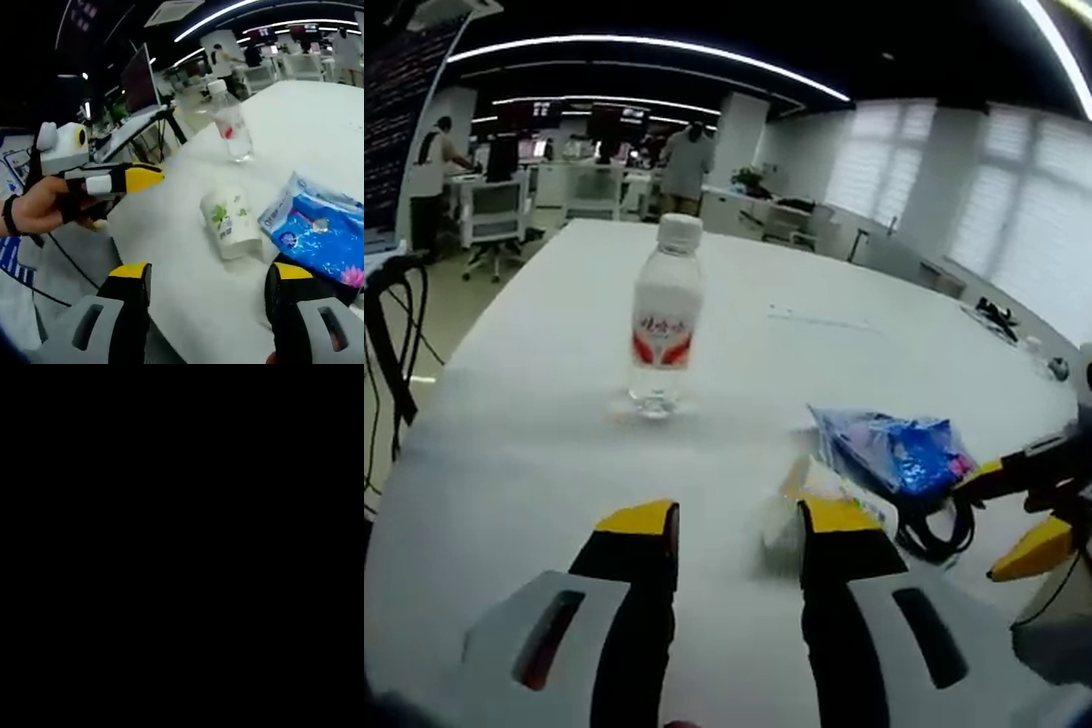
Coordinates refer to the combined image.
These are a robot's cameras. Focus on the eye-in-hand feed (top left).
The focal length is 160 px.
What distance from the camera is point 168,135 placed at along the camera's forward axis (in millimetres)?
1883

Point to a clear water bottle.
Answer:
(231, 126)

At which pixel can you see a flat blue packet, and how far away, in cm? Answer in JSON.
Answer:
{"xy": [333, 239], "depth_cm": 10.3}

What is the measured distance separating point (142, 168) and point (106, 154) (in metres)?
0.314

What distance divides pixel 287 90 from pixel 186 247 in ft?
2.721

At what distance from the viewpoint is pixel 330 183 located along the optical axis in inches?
7.18

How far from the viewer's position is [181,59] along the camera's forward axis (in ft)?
13.090

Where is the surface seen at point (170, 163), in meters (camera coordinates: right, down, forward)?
(-0.035, -0.058, 0.501)

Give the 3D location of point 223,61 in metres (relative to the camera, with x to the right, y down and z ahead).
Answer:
(0.680, -2.292, 2.321)

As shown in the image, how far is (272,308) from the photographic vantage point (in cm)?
5.4

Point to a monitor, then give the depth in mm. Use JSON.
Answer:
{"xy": [139, 80], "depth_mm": 480}

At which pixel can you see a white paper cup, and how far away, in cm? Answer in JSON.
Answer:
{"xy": [230, 220], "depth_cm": 17.6}

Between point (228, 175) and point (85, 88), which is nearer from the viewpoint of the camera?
point (228, 175)

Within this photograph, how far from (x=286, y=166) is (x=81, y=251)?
455 millimetres

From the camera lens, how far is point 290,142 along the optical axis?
30.3cm

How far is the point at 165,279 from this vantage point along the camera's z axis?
0.221 meters

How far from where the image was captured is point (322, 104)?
1.184 feet

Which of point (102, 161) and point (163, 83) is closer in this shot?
point (102, 161)

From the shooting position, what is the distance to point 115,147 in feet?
1.469

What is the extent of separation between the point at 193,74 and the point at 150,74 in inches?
191.61
